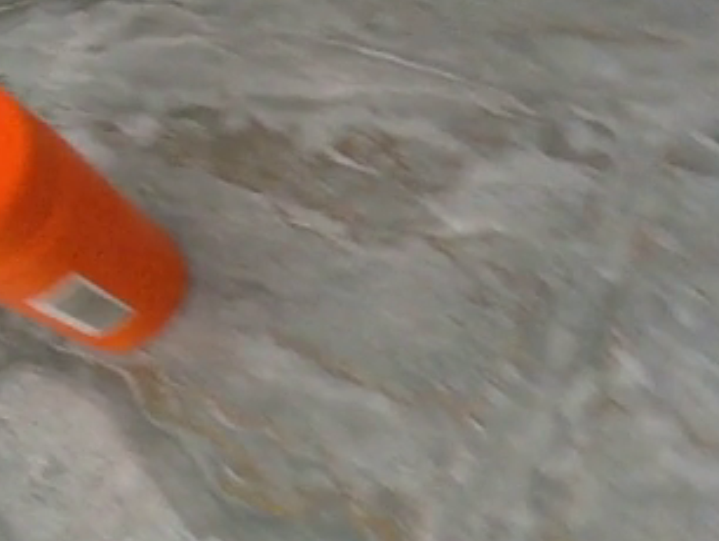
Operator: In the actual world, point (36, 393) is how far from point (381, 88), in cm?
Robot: about 17.0 centimetres
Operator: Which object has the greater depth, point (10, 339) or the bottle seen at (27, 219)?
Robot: point (10, 339)
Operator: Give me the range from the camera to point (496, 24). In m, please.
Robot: about 0.342 metres
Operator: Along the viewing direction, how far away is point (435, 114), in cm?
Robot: about 33.6 centimetres
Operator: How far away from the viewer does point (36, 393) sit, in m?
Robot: about 0.332 metres
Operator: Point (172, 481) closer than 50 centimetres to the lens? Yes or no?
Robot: yes
